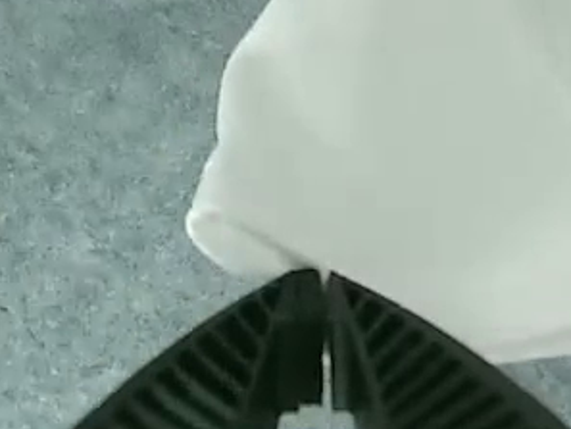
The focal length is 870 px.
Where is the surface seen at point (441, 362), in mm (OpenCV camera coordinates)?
(19, 18, 108)

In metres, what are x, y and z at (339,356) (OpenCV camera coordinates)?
(0.008, 0.020, 0.122)

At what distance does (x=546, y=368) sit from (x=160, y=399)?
0.169 meters

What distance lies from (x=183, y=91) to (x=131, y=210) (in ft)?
0.140

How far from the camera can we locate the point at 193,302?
0.279 meters

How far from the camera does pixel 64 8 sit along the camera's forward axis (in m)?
0.265

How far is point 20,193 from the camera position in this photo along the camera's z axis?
288 mm

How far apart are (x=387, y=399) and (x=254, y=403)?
0.054ft

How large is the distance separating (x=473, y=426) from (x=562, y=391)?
0.162 metres

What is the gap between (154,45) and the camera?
259 millimetres

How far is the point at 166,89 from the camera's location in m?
0.261

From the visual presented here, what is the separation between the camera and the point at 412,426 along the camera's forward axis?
10.0 centimetres

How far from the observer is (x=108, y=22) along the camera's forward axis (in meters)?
0.261

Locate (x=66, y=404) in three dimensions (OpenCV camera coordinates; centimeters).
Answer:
(-7.2, 6.3, 30.5)

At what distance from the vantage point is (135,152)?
10.66 inches

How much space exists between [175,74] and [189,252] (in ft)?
0.182

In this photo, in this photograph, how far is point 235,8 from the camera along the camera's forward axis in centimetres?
24.7
